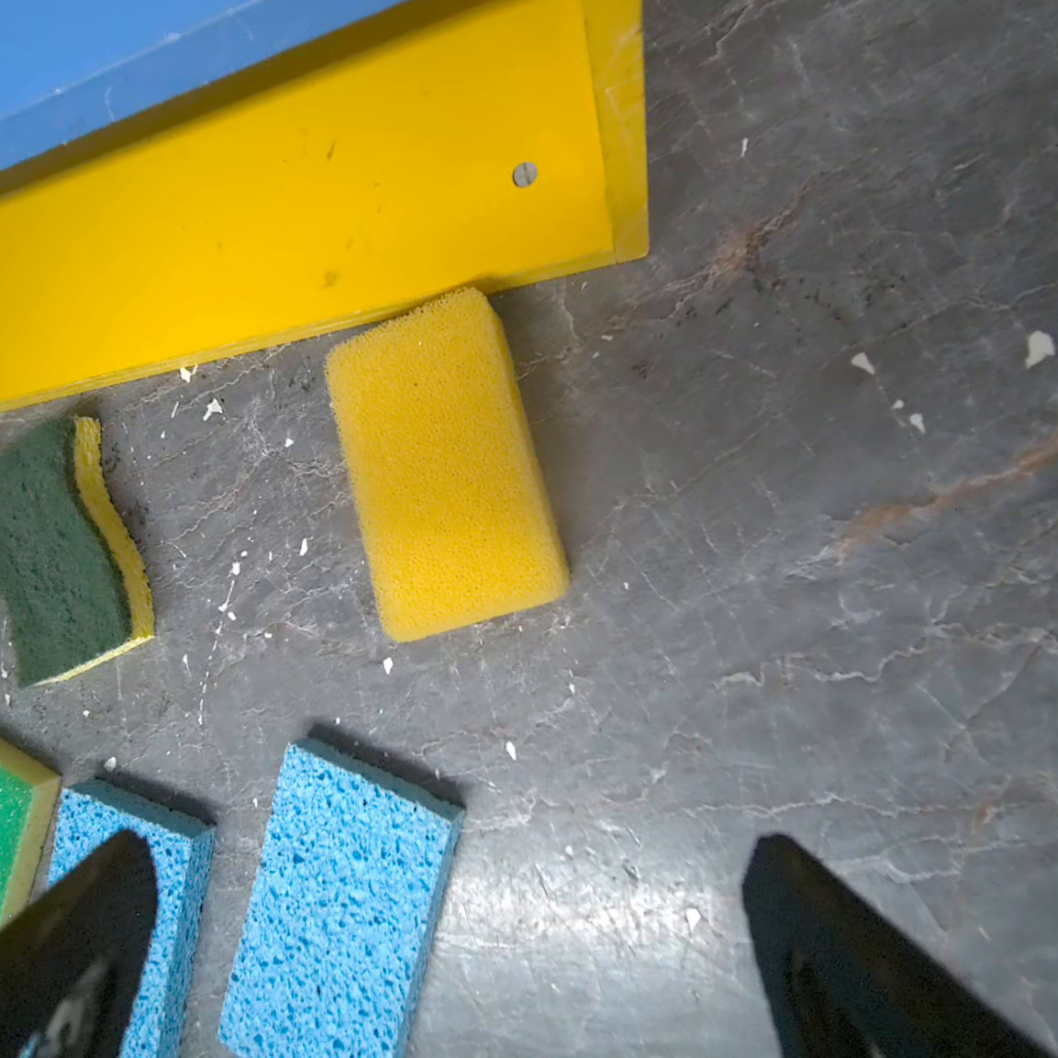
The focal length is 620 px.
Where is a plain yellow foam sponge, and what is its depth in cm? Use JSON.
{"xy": [421, 383], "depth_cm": 23.5}
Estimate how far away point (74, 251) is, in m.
0.315
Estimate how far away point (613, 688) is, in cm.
22.9
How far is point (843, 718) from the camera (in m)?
0.204
